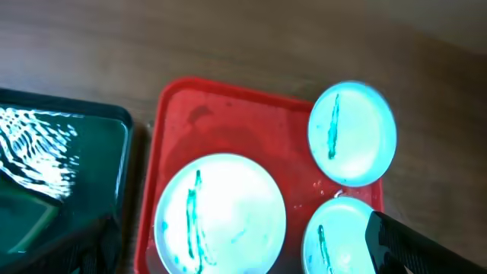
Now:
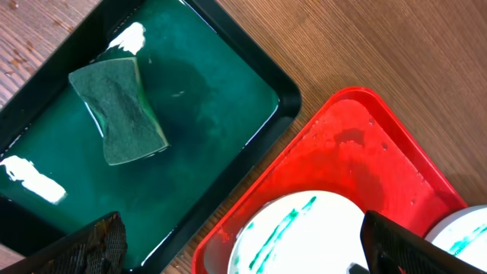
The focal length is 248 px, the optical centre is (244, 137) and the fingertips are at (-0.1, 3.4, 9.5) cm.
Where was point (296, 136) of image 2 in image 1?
[154, 138]
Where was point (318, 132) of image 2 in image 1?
[172, 125]
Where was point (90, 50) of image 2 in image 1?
out of view
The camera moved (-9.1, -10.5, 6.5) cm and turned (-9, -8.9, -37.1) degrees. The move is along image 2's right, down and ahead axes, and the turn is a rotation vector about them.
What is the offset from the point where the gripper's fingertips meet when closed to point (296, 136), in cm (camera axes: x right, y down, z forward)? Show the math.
In image 1: (154, 138)
Lens distortion: small
Corrected for the turn = (154, 138) rotated by (9, 8.9, 37.1) degrees = (221, 60)
Disparity in y = 60 − 136 = -76 px
Pixels from centre = 60 − 137 = -77 px
Depth = (focal length × move down − pixels from centre × move ahead) ÷ disparity = (248 × (-10.5) − (-77) × 6.5) ÷ (-76) = (-2604 − (-500.5)) ÷ (-76) = -2103.5 ÷ (-76) = 27.7 cm
Right of the camera = (x − centre x) × depth ÷ focal length = (296 − 244) × 27.7 ÷ 248 = 5.8 cm
Down from the camera = (y − centre y) × depth ÷ focal length = (136 − 137) × 27.7 ÷ 248 = -0.1 cm
From the fingertips = (right, down, depth) − fingertips = (5.8, -0.1, 27.7) − (-0.1, 3.4, 9.5) = (5.9, -3.5, 18.2) cm
Would the fingertips close on that exact spot? no
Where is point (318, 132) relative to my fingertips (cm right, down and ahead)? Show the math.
In image 1: (172, 125)
Lens distortion: small
Corrected for the turn = (172, 125) rotated by (9, 8.9, 37.1) degrees = (242, 59)
Disparity in x = 242 − 318 = -76 px
Pixels from centre = 242 − 244 = -2 px
Depth = (focal length × move right − pixels from centre × move ahead) ÷ disparity = (248 × (-9.1) − (-2) × 6.5) ÷ (-76) = (-2256.8 − (-13)) ÷ (-76) = -2243.8 ÷ (-76) = 29.5 cm
Right of the camera = (x − centre x) × depth ÷ focal length = (318 − 244) × 29.5 ÷ 248 = 8.8 cm
Down from the camera = (y − centre y) × depth ÷ focal length = (132 − 137) × 29.5 ÷ 248 = -0.6 cm
From the fingertips = (right, down, depth) − fingertips = (8.8, -0.6, 29.5) − (-0.1, 3.4, 9.5) = (8.9, -4.0, 20.0) cm
Would the fingertips close on that exact spot? no
